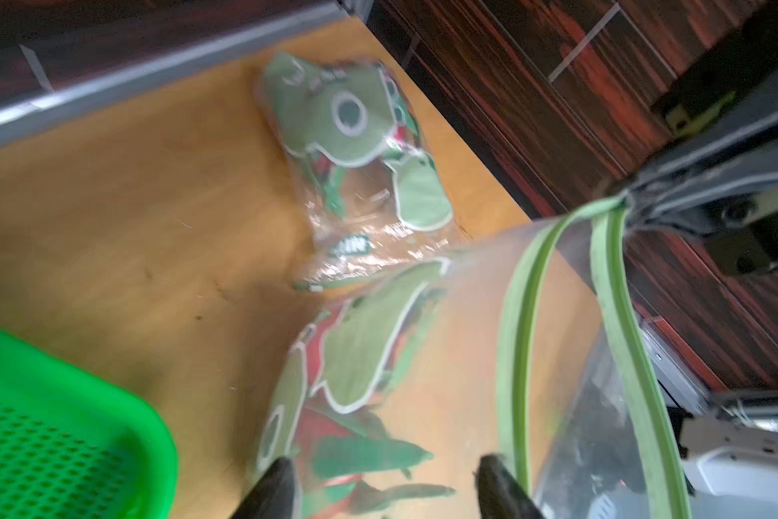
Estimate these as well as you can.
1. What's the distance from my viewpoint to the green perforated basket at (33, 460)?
0.274 m
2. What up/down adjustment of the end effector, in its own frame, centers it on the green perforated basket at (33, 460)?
0.158 m down
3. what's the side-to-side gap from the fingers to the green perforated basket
0.284 m left
